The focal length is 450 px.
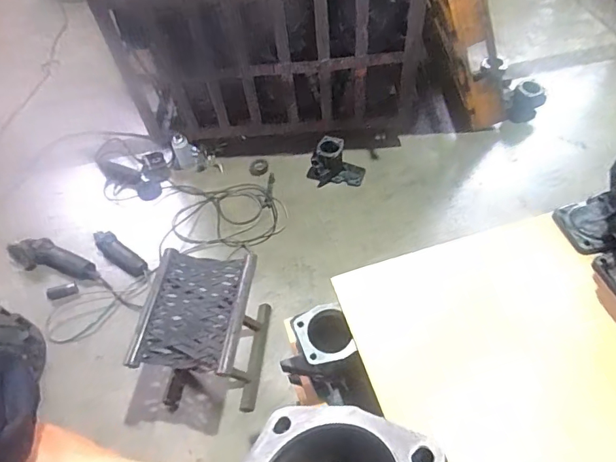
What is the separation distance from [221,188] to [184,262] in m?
0.564

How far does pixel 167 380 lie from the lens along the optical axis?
1289mm

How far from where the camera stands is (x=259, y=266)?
149.9 centimetres

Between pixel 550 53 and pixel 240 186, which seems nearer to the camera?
pixel 240 186

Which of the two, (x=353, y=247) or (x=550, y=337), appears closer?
(x=550, y=337)

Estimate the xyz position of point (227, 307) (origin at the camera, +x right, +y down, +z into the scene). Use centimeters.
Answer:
(-19.6, 18.6, 110.8)

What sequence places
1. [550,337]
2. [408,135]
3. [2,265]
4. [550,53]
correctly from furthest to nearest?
1. [550,53]
2. [408,135]
3. [2,265]
4. [550,337]

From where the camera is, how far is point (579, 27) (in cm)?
215.1

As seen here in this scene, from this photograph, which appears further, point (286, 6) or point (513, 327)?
point (286, 6)

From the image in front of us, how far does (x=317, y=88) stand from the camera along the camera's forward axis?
157.7 centimetres

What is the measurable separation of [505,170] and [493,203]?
16.9 cm

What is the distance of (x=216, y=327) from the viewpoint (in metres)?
1.078

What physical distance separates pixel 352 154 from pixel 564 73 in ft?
3.373

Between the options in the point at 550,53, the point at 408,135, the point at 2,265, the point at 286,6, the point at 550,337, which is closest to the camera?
the point at 550,337

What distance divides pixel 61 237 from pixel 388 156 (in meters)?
1.216

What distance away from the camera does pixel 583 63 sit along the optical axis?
6.550ft

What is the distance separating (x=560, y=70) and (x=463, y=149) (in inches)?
25.82

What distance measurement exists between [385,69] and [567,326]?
109.8cm

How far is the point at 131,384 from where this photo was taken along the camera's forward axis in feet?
4.201

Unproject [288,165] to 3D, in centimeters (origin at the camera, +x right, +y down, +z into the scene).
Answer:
(-7.8, -25.6, 176.5)

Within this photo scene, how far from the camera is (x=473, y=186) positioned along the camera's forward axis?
166.0 centimetres

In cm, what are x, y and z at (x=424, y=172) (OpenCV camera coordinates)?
(43.8, -21.9, 170.2)

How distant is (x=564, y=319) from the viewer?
0.717 meters
